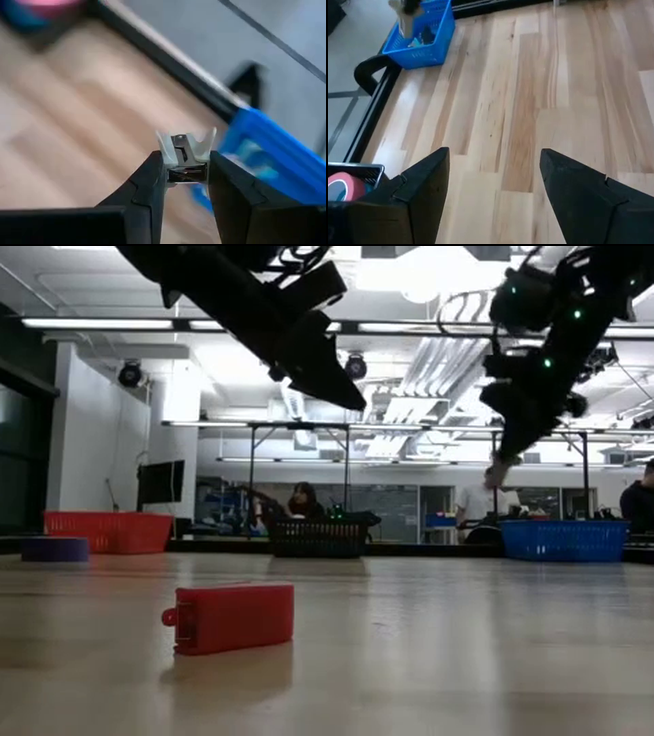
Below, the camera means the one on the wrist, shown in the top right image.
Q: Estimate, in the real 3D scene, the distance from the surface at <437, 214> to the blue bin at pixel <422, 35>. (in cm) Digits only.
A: 41.8
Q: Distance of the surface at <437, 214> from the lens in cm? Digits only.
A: 8.5
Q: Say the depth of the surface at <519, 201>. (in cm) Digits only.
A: 25.5
